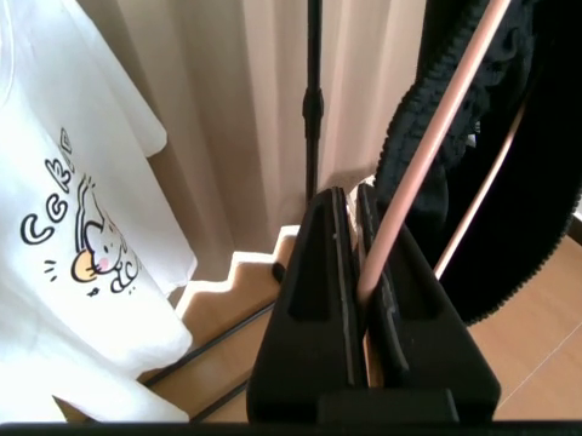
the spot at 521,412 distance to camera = 1.064 m.
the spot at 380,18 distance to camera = 0.936 m.
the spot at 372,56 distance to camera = 1.021 m.
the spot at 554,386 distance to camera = 1.103 m.
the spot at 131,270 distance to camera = 0.630 m.
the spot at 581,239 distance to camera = 1.370 m.
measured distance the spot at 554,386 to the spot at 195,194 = 1.161 m.
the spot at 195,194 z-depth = 0.971 m.
